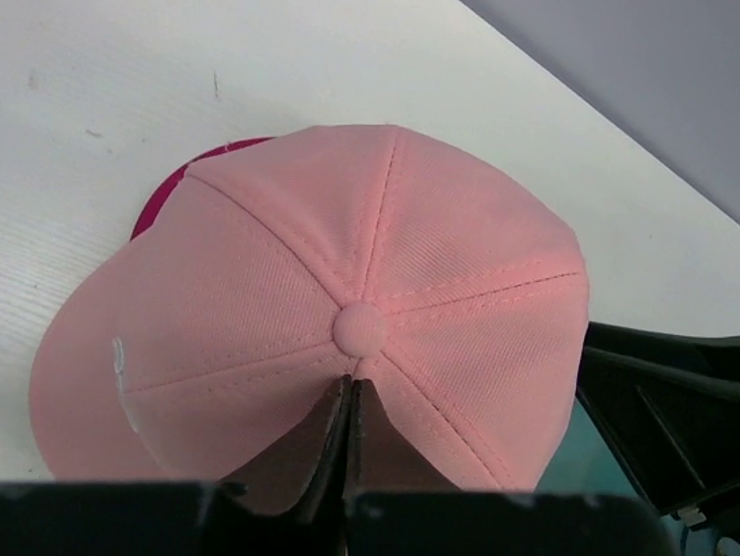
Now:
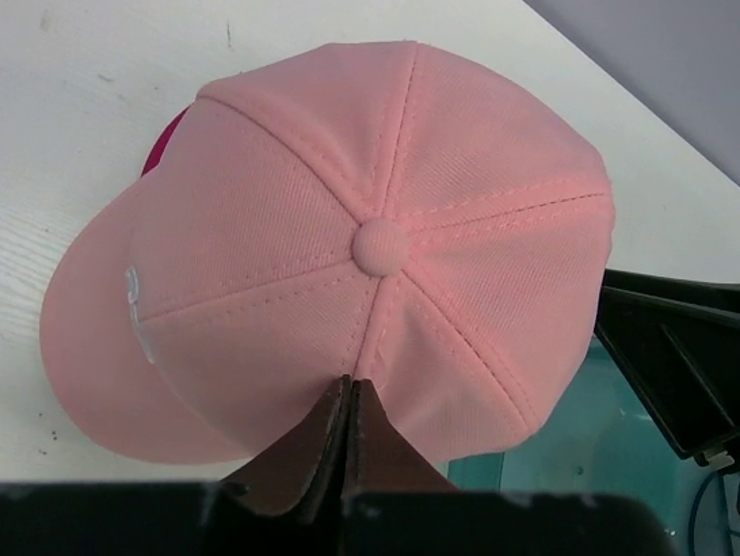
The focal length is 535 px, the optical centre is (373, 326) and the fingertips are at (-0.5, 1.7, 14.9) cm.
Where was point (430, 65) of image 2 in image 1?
[409, 151]
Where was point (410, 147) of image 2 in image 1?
[389, 232]
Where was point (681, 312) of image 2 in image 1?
[655, 375]
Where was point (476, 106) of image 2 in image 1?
[453, 190]
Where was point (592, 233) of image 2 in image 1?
[567, 312]
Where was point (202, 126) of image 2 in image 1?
[189, 207]
